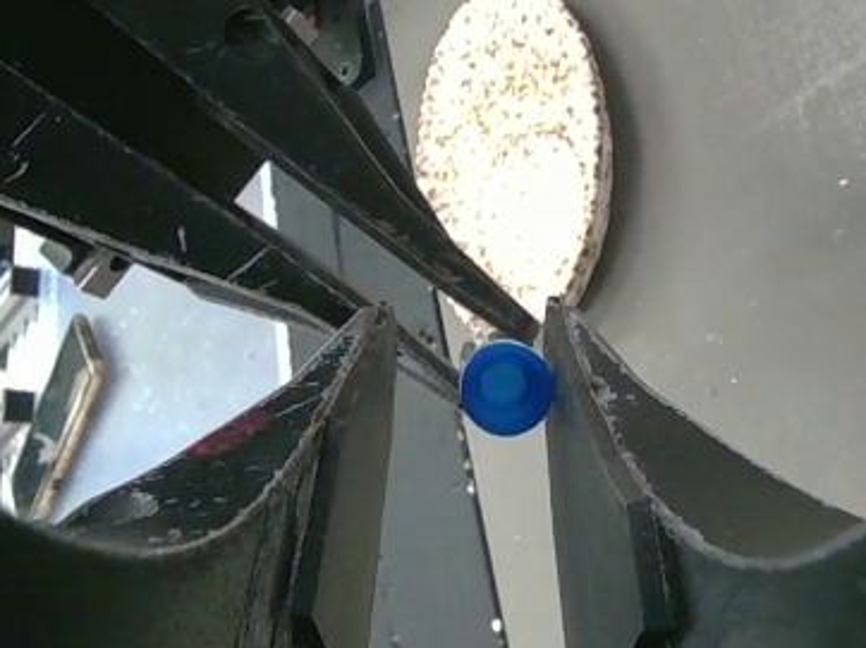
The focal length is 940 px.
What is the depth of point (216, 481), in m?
0.080
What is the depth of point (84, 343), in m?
0.701
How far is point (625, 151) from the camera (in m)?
0.363
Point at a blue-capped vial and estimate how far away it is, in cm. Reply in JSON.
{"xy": [505, 381], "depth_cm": 12.9}
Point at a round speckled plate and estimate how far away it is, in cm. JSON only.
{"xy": [510, 156], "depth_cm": 40.5}
